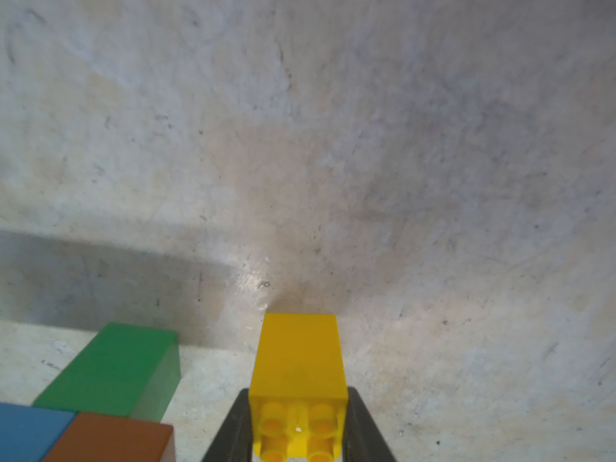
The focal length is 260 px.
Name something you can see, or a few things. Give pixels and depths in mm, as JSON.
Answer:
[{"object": "orange-brown brick", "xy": [111, 438], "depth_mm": 78}, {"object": "green brick", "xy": [115, 368], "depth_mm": 99}, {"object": "yellow brick", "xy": [297, 360], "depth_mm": 93}]

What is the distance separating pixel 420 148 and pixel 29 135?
0.132m

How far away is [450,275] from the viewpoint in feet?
0.352

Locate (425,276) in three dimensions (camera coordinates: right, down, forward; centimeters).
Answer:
(4.8, 1.8, 10.7)

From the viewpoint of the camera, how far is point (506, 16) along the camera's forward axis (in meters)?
0.077

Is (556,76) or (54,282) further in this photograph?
(54,282)

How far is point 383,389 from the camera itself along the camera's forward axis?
13.2 centimetres

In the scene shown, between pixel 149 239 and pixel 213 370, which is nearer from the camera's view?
pixel 149 239

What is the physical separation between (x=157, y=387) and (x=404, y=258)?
0.374 feet

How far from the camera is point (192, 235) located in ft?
0.328

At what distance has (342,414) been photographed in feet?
0.267

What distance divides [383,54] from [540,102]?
0.052m

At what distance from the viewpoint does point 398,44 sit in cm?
7.9

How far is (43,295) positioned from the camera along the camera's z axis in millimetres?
110

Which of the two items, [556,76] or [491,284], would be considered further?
[491,284]

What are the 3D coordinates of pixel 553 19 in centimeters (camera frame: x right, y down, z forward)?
(6.8, -5.5, 7.7)

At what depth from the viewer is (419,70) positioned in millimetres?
81

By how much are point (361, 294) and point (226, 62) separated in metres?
0.092
